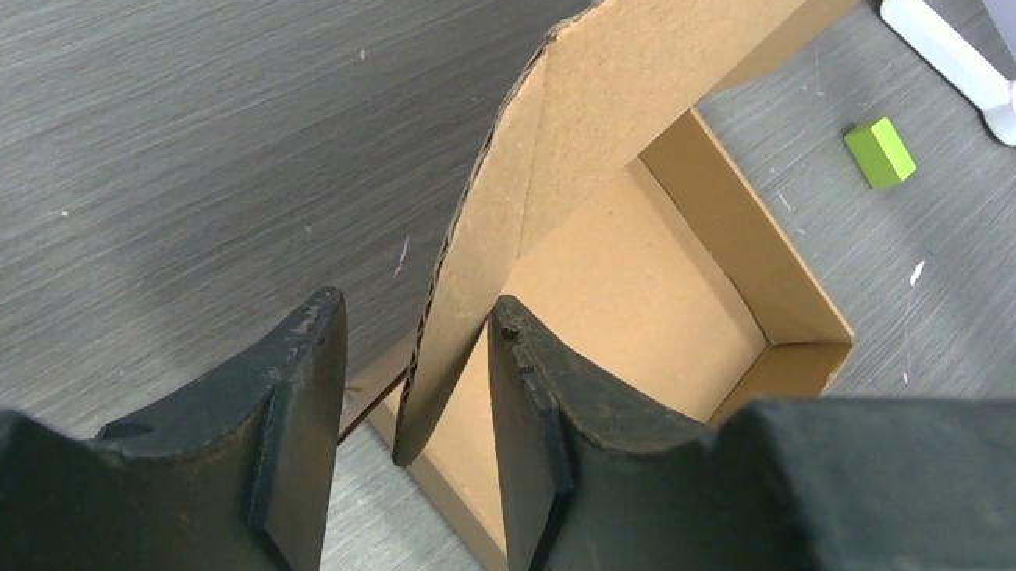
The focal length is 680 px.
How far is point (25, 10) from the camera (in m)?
0.341
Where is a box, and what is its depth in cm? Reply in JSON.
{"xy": [629, 237], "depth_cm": 44.9}
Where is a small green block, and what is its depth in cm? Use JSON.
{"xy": [877, 145], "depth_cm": 53.0}
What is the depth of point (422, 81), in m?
0.417
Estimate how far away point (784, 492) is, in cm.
3.2
